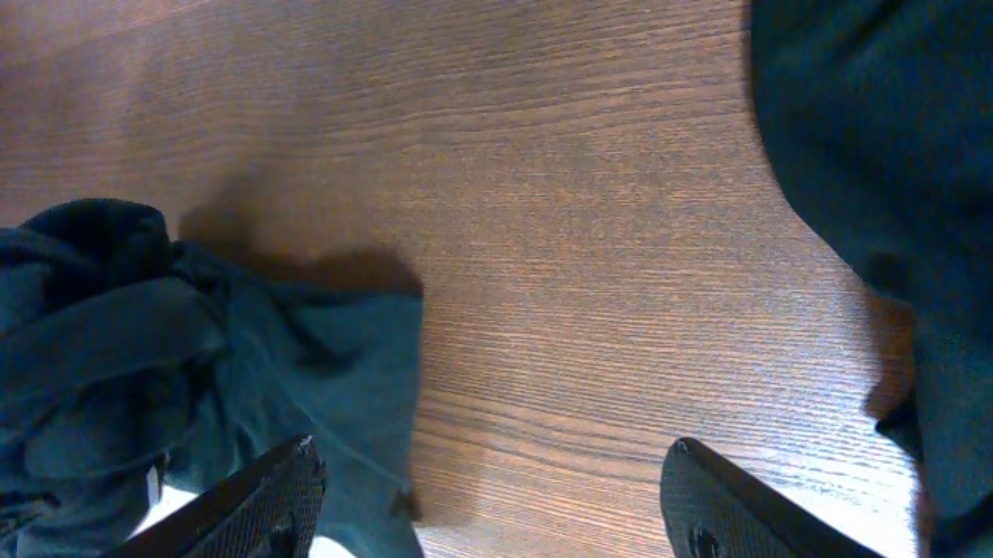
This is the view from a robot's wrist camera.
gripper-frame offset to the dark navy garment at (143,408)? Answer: Left 16.9 centimetres / down 8.6 centimetres / forward 11.9 centimetres
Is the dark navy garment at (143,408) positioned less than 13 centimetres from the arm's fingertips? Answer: Nope
